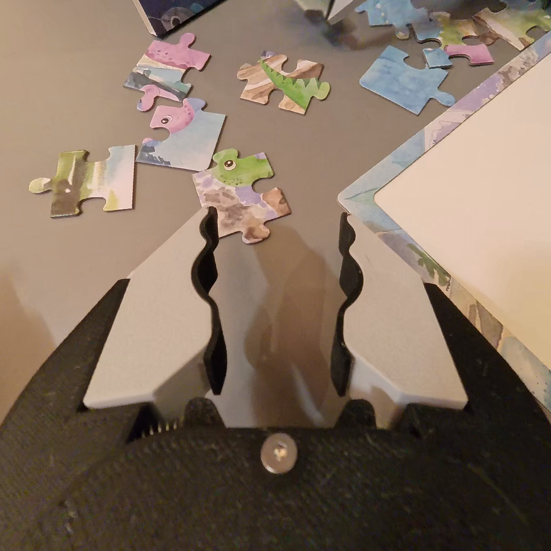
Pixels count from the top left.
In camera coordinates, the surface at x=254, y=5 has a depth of 22 cm.
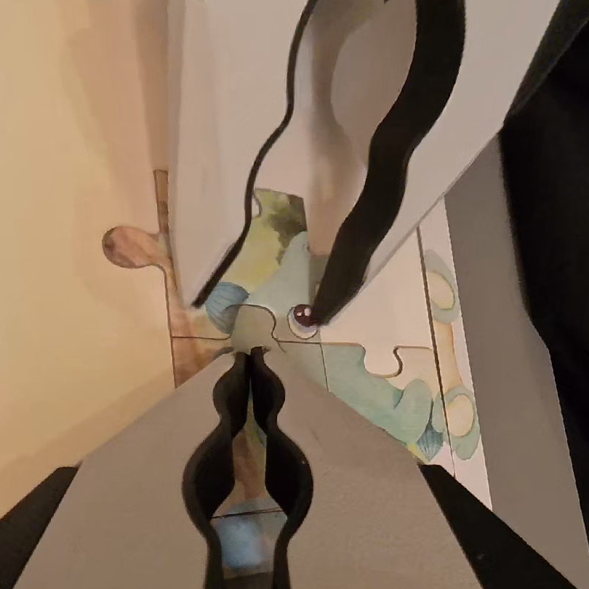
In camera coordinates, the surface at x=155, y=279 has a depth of 15 cm.
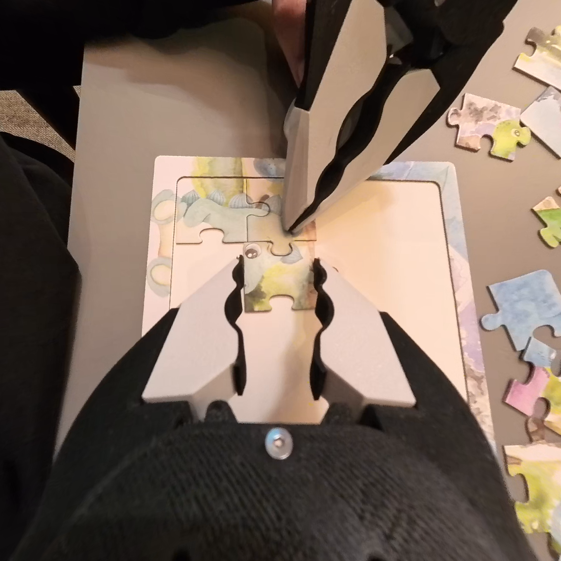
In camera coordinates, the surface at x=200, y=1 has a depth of 17 cm.
